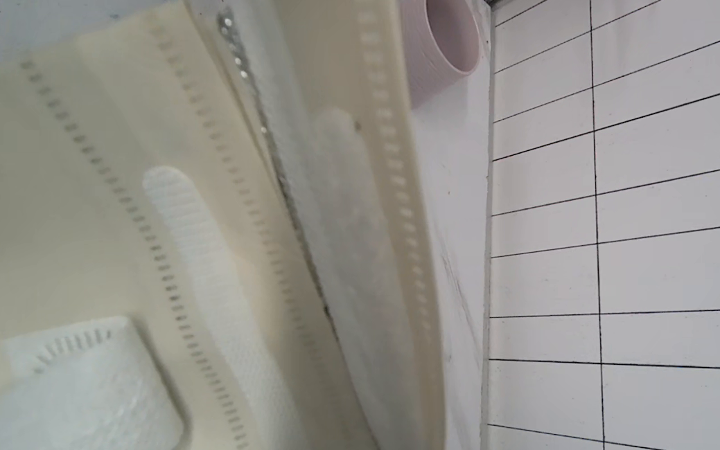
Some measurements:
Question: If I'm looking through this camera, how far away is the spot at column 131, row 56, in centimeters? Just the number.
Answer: 8.3

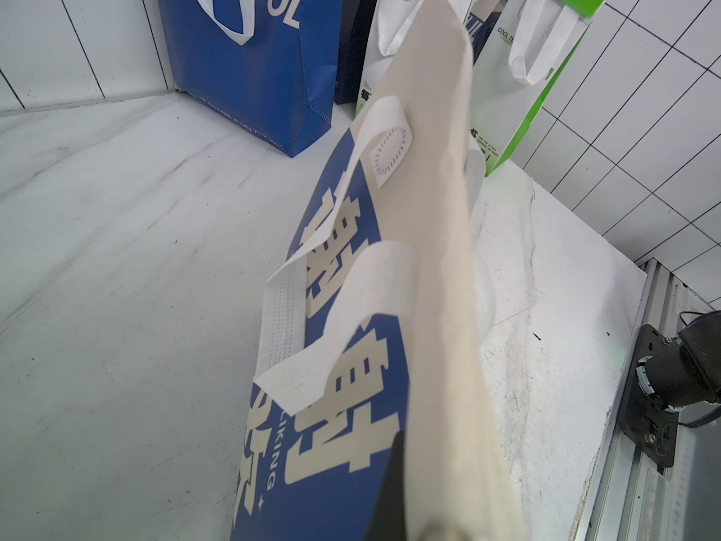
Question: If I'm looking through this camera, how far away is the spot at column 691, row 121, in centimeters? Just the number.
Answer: 41.7

